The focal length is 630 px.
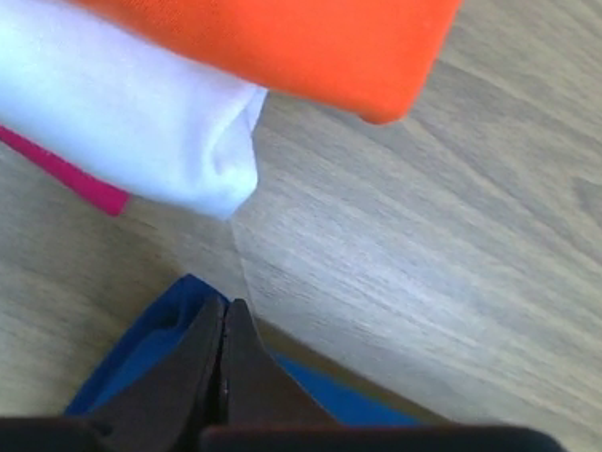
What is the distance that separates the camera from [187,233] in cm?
18.7

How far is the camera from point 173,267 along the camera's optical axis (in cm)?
18.8

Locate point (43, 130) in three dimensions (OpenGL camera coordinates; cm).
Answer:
(-5.7, 2.1, -13.4)

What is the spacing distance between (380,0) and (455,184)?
0.089 metres

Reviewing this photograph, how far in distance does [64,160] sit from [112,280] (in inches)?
1.66

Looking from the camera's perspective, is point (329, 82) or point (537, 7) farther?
point (537, 7)

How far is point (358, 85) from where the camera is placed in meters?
0.149

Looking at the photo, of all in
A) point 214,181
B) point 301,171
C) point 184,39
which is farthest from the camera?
point 301,171

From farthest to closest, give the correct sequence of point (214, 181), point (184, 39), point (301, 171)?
point (301, 171), point (214, 181), point (184, 39)

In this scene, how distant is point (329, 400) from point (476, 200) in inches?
3.30

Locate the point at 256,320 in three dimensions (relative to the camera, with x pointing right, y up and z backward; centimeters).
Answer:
(-1.4, -3.0, -20.0)

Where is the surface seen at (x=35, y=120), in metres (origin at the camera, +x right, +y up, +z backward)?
(-0.058, 0.023, -0.132)

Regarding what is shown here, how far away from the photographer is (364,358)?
21.5cm

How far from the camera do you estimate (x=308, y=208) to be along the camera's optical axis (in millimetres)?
199

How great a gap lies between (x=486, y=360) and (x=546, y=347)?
2.6cm

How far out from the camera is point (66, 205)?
0.573 ft

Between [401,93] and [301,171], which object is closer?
[401,93]

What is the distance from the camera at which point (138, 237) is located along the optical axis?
18.3 centimetres

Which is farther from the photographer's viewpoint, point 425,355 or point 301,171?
point 425,355

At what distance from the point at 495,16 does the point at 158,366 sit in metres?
0.165

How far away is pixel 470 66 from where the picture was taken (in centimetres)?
20.8

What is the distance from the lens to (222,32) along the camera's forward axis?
0.419 ft

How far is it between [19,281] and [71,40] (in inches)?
3.09
